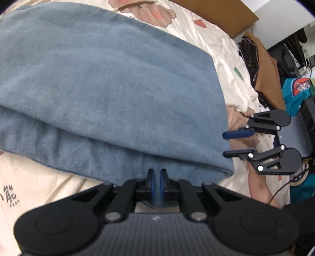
Behind pixel x=122, y=131, at a greater camera distance, sits pixel x=189, y=121, by 5 centimetres.
Looking at the brown garment near x=265, y=78 and pixel x=122, y=16, the one further back is the brown garment near x=265, y=78.
Measured from the camera, pixel x=257, y=61 is 39 centimetres away.
